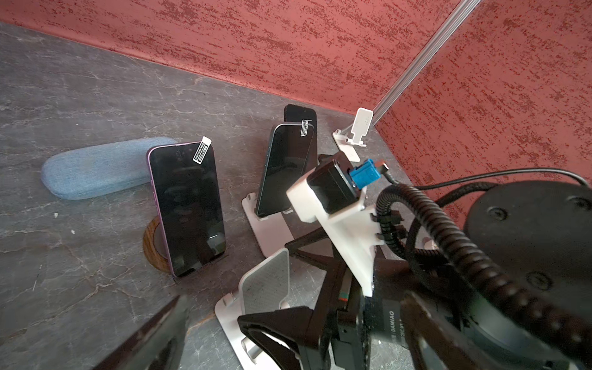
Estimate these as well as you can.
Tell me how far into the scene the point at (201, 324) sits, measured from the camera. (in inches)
10.5 in
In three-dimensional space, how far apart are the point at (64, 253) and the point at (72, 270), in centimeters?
2.3 cm
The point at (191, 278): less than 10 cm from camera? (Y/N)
N
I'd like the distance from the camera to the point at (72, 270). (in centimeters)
23.8 cm
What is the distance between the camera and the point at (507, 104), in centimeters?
60.3 cm
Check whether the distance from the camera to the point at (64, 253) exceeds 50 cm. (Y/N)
N
